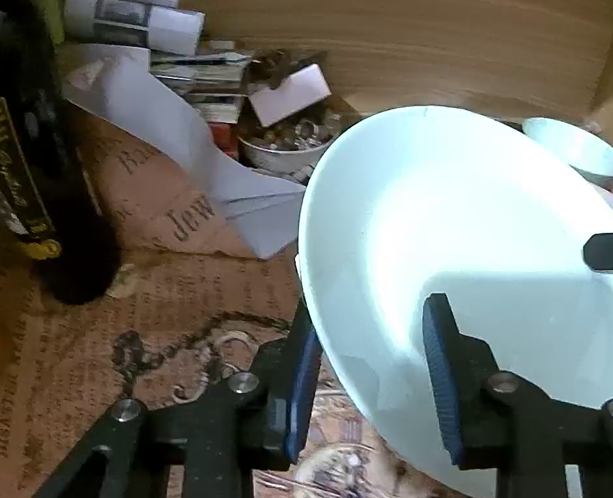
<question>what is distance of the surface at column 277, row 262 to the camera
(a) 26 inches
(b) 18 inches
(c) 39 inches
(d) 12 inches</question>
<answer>(d)</answer>
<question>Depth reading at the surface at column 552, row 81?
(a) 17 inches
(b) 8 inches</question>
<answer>(a)</answer>
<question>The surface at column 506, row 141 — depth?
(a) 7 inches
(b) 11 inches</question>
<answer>(a)</answer>
